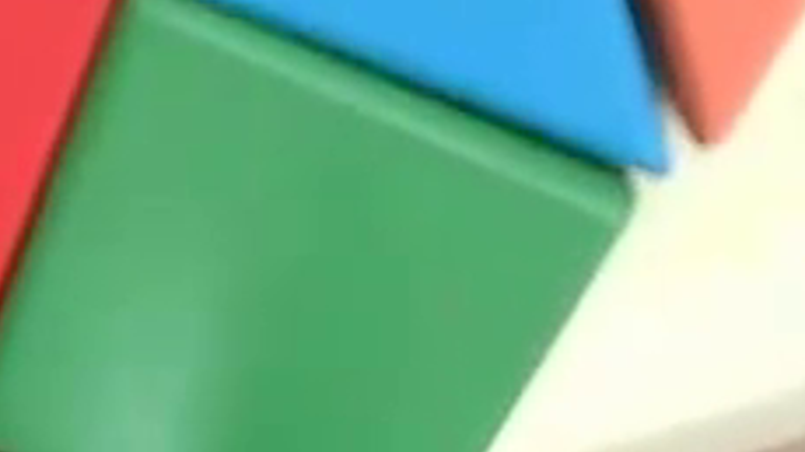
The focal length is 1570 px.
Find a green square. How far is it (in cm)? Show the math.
Pixel: (295, 282)
Opposite edges: (43, 203), (511, 399)
Size in pixels = √((511 − 43)² + (399 − 203)²) = 507 px
True size ≈ 3.4 cm
Depth = focal length × true size ÷ size in pixels = 1570 × 3.4 ÷ 507 = 10.5 cm
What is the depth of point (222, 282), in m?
0.105
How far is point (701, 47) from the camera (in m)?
0.094
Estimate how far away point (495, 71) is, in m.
0.096
